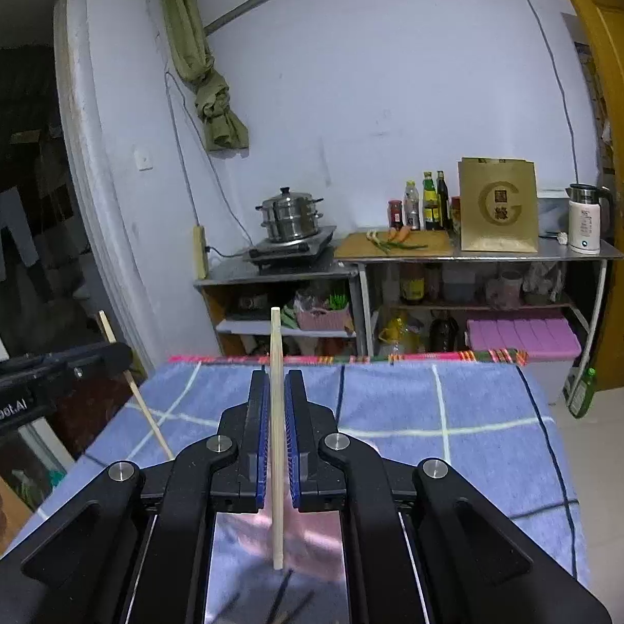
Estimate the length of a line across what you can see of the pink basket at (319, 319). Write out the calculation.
Physical size ≈ 22.1 cm
Opposite edges: (298, 324), (350, 316)
Size in pixels = √((350 - 298)² + (324 - 316)²) = 53 px
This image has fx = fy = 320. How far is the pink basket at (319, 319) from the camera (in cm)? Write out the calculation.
Depth = focal length · physical size / size in pixels = 320 · 22.1 / 53 = 133.4 cm
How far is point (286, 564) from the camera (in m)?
0.257
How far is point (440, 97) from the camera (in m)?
1.054
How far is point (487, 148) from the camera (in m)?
1.058
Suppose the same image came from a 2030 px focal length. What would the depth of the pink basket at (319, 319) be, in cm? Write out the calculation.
Depth = focal length · physical size / size in pixels = 2030 · 22.1 / 53 = 846.5 cm
